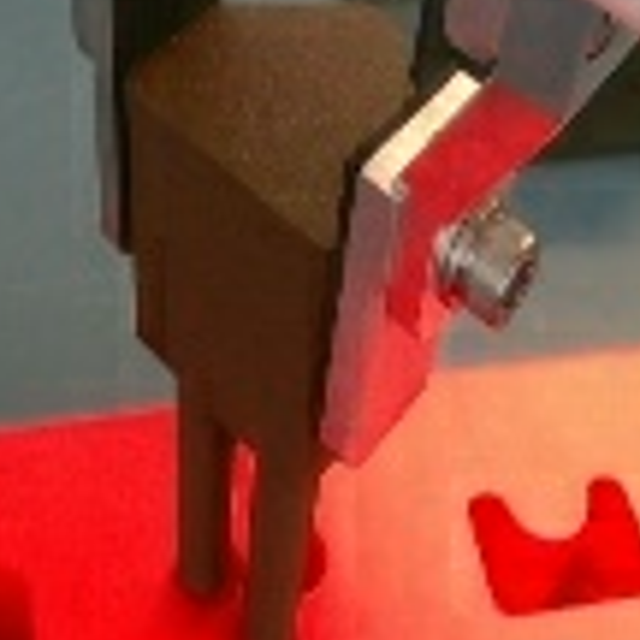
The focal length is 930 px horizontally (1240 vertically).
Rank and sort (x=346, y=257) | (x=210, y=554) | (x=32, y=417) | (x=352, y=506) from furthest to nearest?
(x=32, y=417) > (x=352, y=506) > (x=210, y=554) > (x=346, y=257)

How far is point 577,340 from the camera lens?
0.339m

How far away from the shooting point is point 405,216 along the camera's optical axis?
0.111m

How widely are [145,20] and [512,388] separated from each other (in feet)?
0.484

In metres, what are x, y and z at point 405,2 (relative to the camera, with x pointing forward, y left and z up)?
(0.417, -0.035, 0.099)

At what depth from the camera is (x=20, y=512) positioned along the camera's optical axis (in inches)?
8.33

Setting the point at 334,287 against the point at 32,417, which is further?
the point at 32,417

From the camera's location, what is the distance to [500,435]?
0.244m

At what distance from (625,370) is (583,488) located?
36mm

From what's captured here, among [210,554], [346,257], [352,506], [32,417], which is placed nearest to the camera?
[346,257]

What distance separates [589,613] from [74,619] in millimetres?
119

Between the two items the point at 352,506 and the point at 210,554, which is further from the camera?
the point at 352,506

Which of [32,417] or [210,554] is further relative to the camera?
[32,417]

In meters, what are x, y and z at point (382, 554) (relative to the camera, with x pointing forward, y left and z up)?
(0.220, -0.015, -0.042)

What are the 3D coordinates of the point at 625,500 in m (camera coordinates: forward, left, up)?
(0.240, -0.075, -0.034)

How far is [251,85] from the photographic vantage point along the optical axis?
137mm

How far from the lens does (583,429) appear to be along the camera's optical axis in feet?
0.817

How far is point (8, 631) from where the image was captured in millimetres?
216

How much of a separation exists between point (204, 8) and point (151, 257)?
29 mm

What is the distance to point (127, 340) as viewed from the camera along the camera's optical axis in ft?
1.020

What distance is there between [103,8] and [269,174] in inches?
1.15

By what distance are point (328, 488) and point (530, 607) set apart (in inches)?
2.43

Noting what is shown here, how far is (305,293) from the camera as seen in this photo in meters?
0.127
